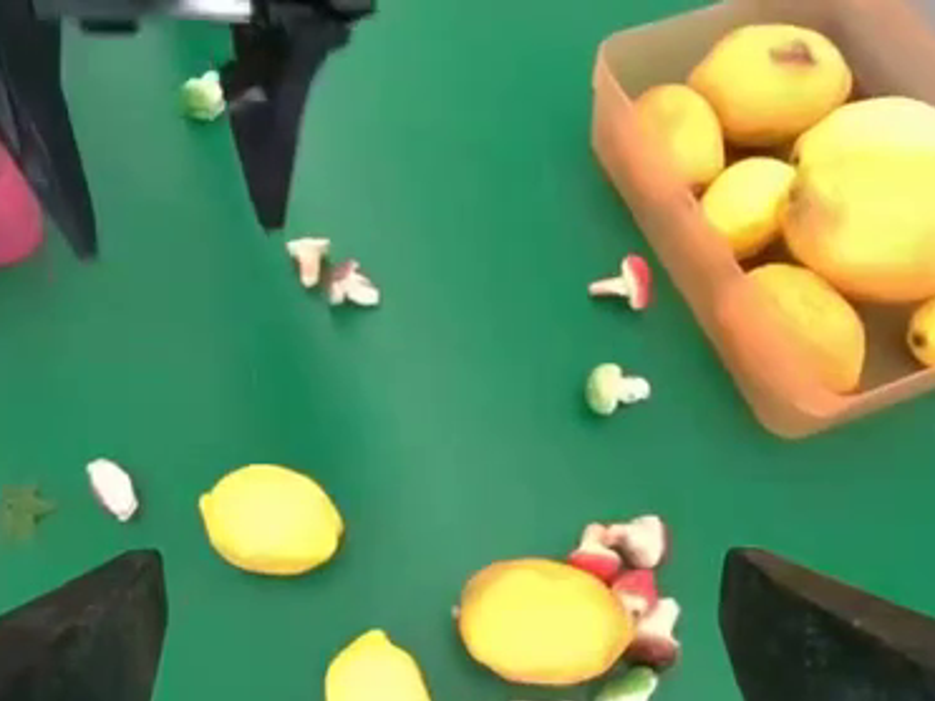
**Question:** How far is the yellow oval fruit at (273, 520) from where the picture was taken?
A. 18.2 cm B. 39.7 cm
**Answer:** B.

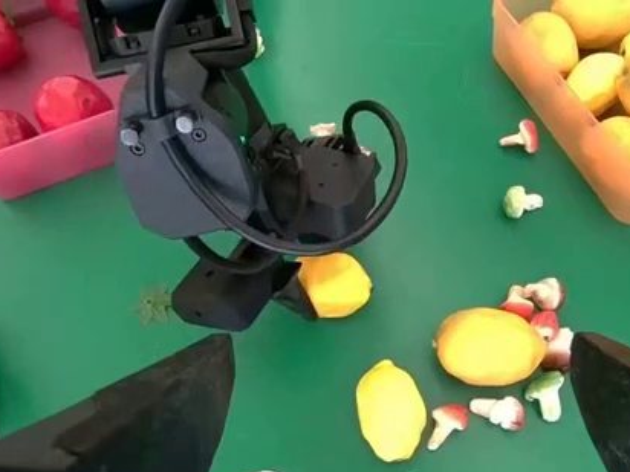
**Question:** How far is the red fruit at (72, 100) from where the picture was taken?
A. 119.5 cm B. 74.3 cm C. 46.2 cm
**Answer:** C.

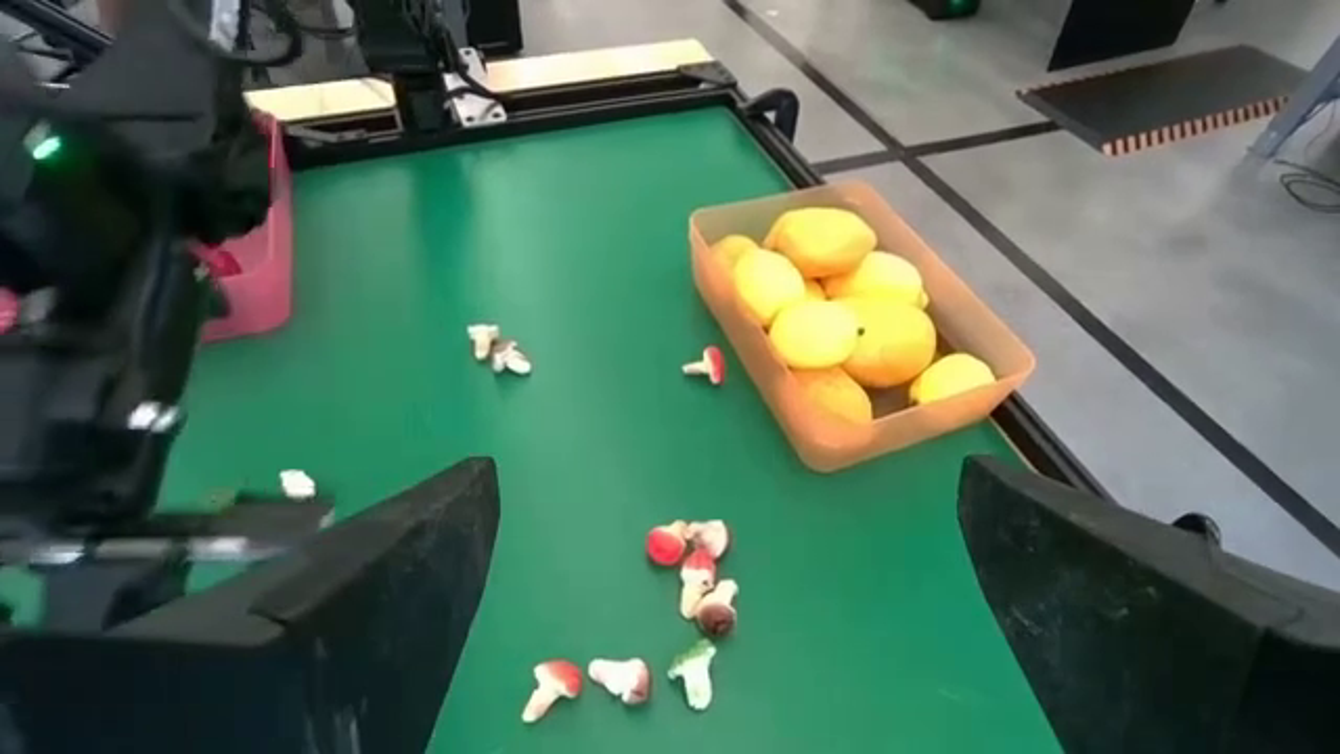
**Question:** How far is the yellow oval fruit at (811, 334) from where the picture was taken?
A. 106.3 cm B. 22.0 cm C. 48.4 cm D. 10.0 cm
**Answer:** C.

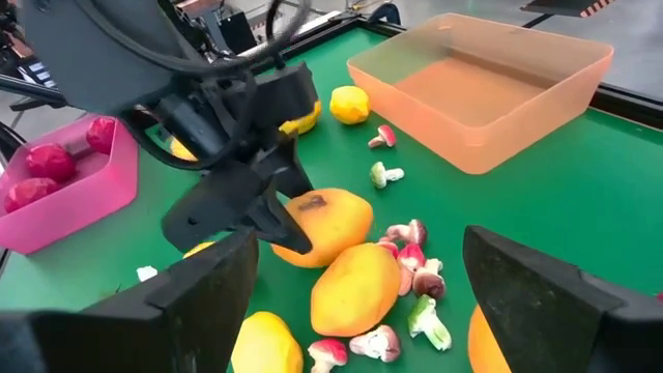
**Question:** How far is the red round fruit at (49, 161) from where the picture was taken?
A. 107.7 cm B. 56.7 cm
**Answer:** B.

